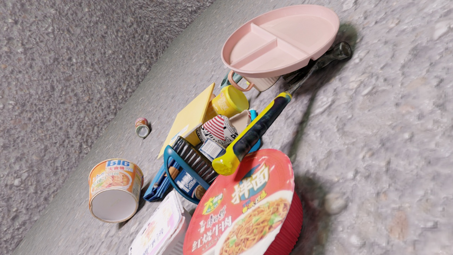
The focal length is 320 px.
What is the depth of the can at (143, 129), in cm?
140.5
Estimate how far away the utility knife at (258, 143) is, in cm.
65.6
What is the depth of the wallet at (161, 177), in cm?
82.0
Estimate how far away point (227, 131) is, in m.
0.635
